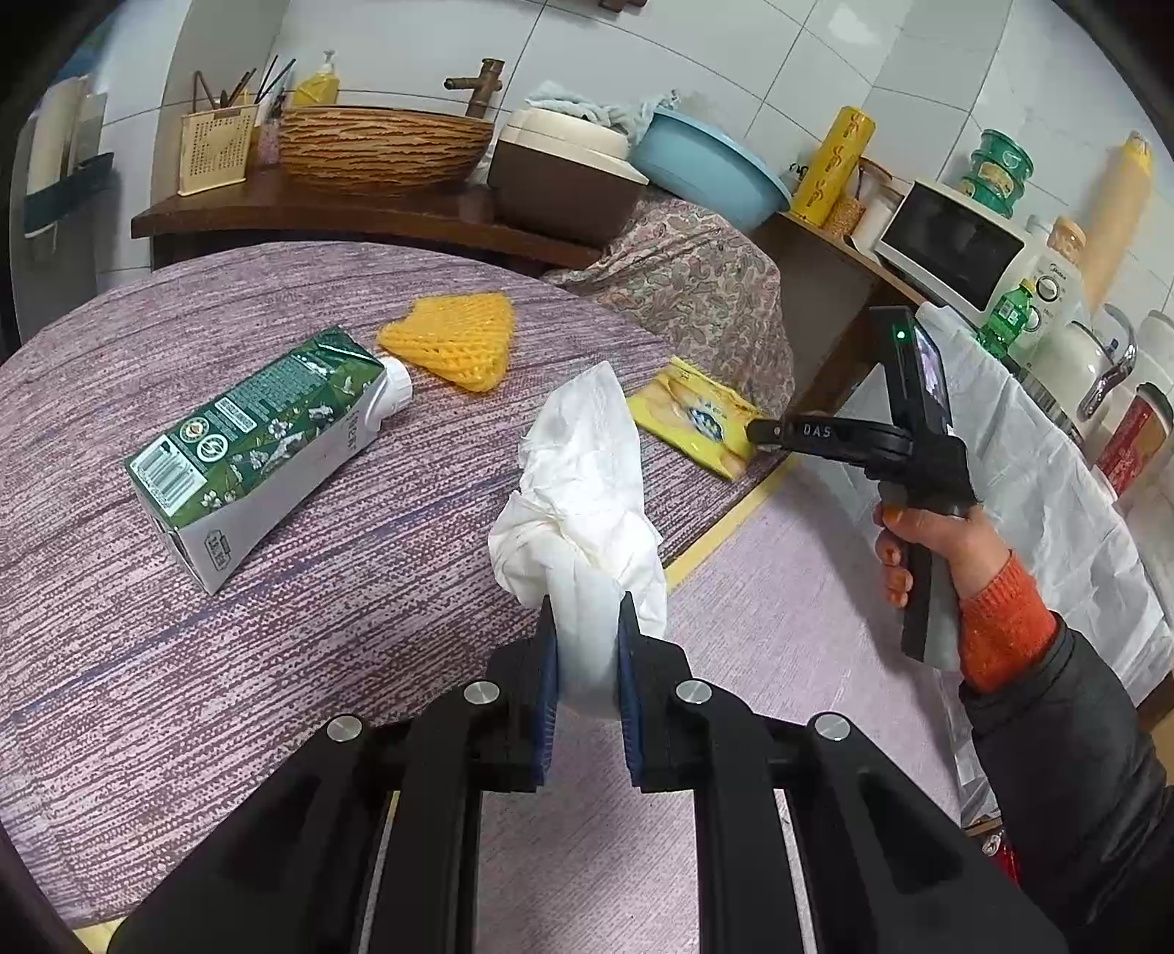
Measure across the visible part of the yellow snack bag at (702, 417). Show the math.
Real size: about 9.8 cm
Edges: (648, 384), (755, 450)
Apparent size = sqrt((755 - 648)^2 + (450 - 384)^2) = 126 px
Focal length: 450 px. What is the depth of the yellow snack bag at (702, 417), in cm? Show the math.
Distance from the camera = focal length * real size / apparent size = 450 * 9.8 / 126 = 35.0 cm
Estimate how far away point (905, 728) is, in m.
0.204
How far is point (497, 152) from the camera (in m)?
0.488
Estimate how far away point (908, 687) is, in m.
0.229
